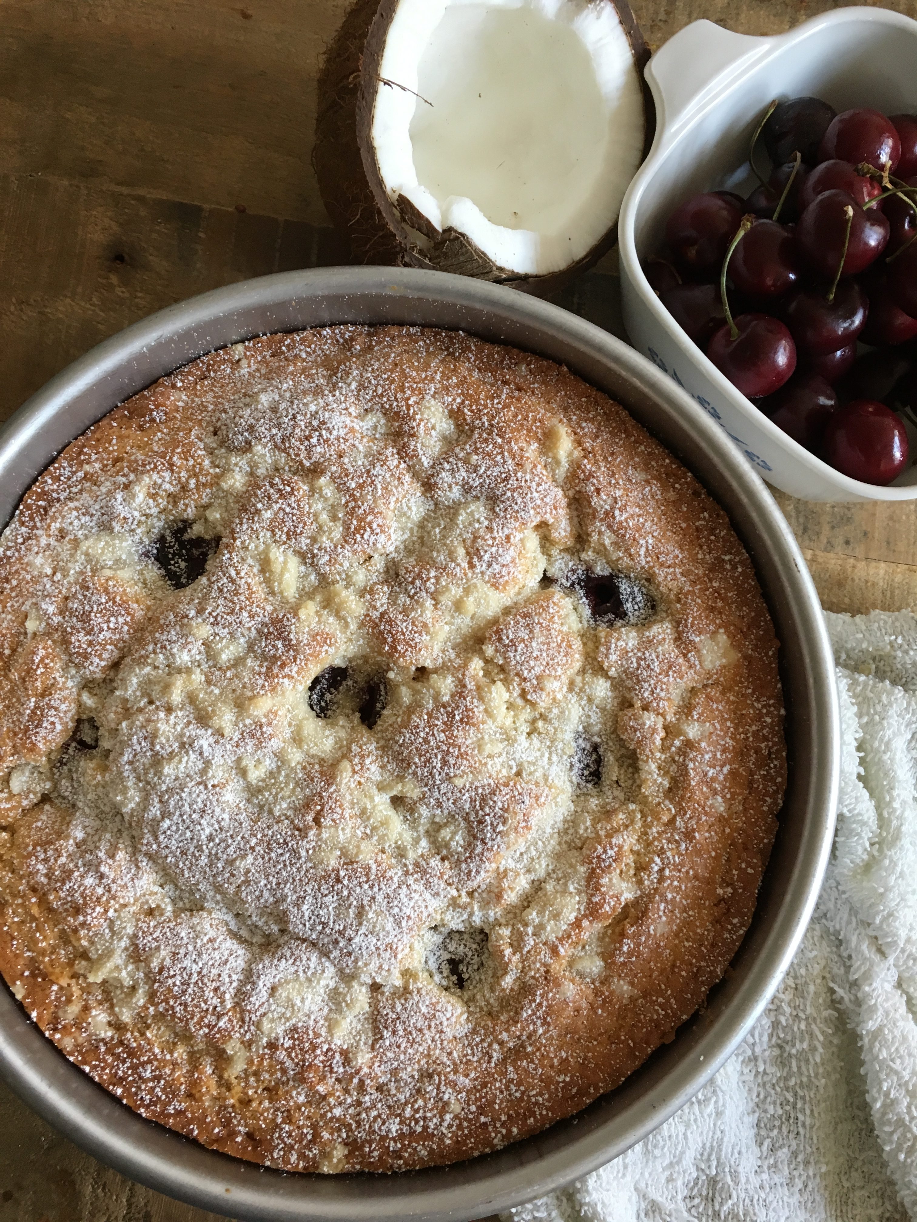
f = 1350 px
Width of the dark red cherry at (834,235) please. (Unit: mm) Answer in JSON.
Answer: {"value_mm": 25}
Along the viewing direction, how far away is the ceramic dish handle? (Unit: mm) Answer in JSON.
Answer: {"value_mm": 373}
